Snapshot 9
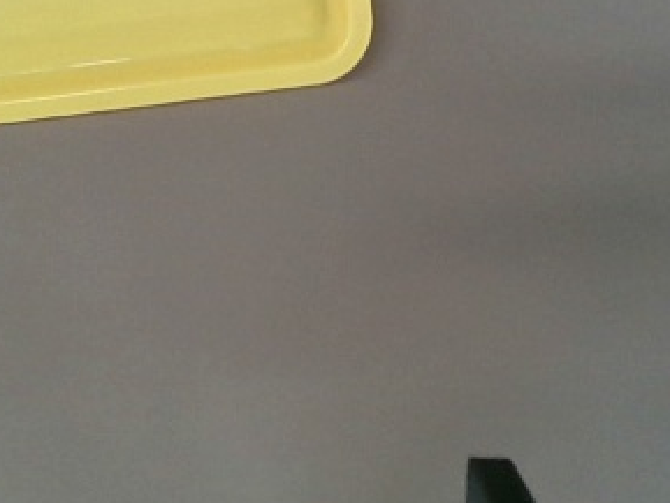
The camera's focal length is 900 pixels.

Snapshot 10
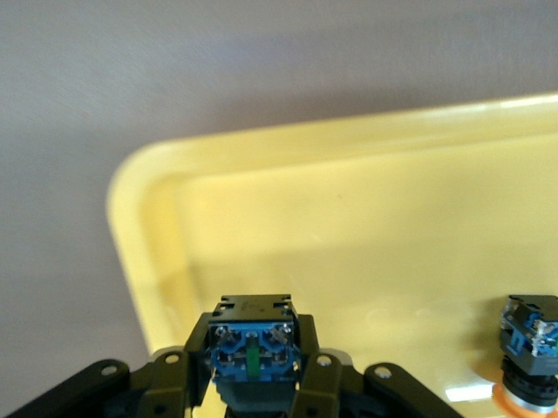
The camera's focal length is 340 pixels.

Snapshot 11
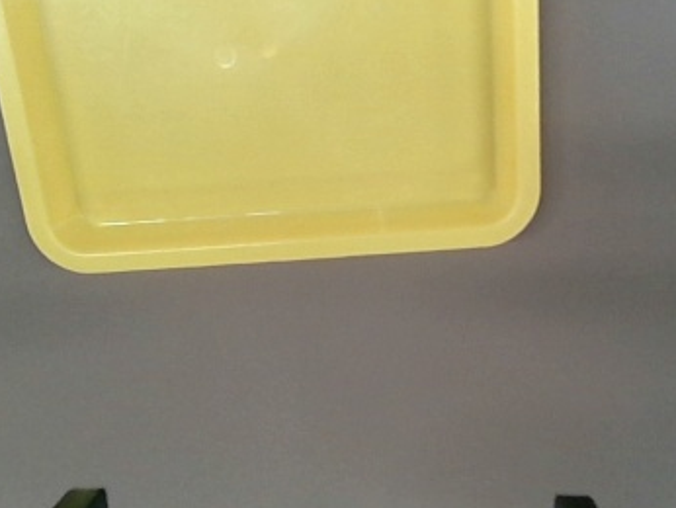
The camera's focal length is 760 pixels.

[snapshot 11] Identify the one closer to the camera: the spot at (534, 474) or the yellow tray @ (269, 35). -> yellow tray @ (269, 35)
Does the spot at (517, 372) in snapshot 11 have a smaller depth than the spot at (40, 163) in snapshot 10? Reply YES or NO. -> NO
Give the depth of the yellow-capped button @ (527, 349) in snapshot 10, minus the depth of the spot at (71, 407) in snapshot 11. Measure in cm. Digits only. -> -37.3
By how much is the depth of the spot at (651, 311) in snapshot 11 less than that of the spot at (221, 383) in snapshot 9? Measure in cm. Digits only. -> 12.3
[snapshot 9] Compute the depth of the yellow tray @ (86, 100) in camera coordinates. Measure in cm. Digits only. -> 54.3
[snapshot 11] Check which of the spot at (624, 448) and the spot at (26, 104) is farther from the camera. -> spot at (624, 448)
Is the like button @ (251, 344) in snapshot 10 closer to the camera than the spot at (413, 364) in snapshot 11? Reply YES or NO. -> YES
